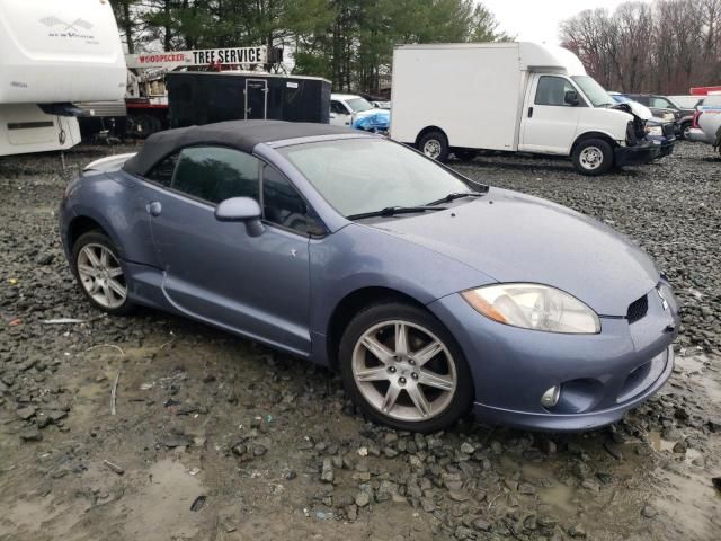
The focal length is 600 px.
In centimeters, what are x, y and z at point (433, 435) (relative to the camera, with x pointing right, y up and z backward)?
(35, -79, -288)

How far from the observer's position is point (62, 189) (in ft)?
31.4

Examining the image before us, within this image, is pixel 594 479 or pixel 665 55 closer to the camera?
pixel 594 479

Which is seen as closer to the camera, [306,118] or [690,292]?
[690,292]

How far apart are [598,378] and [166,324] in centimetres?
295

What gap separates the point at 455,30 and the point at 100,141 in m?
29.6

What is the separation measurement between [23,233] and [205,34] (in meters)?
18.9

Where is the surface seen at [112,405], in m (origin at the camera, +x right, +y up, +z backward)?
(-1.33, -0.72, -3.24)

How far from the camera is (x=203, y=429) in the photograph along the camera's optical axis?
9.90 ft

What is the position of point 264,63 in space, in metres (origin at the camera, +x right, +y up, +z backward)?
(-2.63, 5.63, -16.48)

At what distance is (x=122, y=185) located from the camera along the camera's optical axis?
404 cm

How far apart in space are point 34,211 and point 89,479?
6.42 m

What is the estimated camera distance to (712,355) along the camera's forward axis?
3.95m

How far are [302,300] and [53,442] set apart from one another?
1371 mm

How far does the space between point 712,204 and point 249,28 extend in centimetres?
2066

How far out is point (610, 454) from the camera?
2824 mm

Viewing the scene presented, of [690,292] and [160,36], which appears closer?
[690,292]

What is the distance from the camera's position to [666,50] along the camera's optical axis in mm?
64875

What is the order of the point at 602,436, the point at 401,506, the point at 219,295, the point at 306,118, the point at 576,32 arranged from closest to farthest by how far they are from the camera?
1. the point at 401,506
2. the point at 602,436
3. the point at 219,295
4. the point at 306,118
5. the point at 576,32

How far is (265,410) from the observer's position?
3191 millimetres

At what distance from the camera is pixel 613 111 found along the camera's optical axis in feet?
39.5

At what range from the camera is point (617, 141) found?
12.1 m

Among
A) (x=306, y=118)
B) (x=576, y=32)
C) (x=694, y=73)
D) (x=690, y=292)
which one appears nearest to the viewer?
(x=690, y=292)
